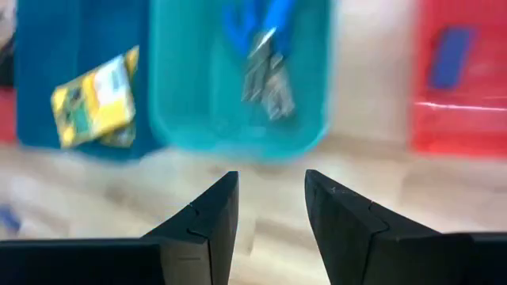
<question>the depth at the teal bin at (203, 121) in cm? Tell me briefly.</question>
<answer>The teal bin at (203, 121) sits about 27.2cm away.</answer>
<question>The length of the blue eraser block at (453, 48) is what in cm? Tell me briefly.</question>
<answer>Around 4.7cm long.</answer>
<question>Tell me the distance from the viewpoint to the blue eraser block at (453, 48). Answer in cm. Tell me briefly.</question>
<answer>About 20.4cm from the camera.</answer>
